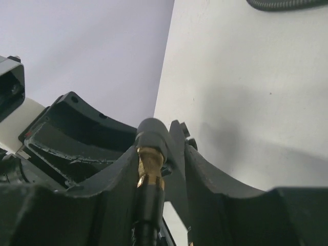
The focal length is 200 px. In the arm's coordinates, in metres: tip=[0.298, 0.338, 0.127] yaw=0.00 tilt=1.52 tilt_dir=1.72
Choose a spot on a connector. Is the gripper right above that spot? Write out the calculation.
Connector: pixel (150, 166)
Spot straight below the gripper: (282, 164)
Offset right in the image ≈ -0.002 m
Offset up in the image ≈ -0.014 m
Image right, in the arm's axes = (cos(yaw), sin(yaw)) = (cos(0.00), sin(0.00)) = (1.000, 0.000)
Image up, in the arm's axes = (-sin(yaw), cos(yaw)) = (0.000, 1.000)
Move = offset right × image right + offset up × image up = -0.002 × (1.000, 0.000) + (-0.014) × (0.000, 1.000) = (-0.002, -0.014) m
New position = tip + move = (0.298, 0.338) + (-0.002, -0.014) = (0.296, 0.324) m
Length of the move = √((-0.002)² + (-0.014)²) = 0.014 m
Lined up (within 0.02 m)? 0.014 < 0.02, so yes
